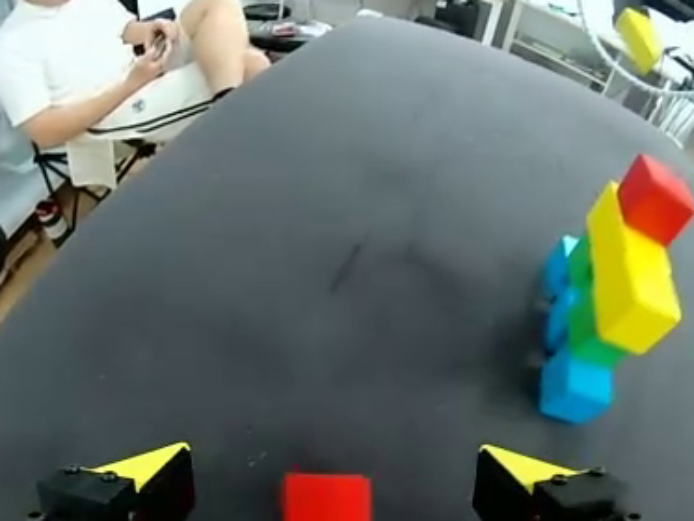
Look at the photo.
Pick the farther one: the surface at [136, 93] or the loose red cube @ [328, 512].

The surface at [136, 93]

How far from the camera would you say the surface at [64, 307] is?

190 millimetres

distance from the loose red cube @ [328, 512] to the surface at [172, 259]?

171 millimetres

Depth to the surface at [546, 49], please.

2164 millimetres

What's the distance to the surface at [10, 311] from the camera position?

182 millimetres

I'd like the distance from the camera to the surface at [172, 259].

223 millimetres

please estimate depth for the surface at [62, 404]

153 millimetres

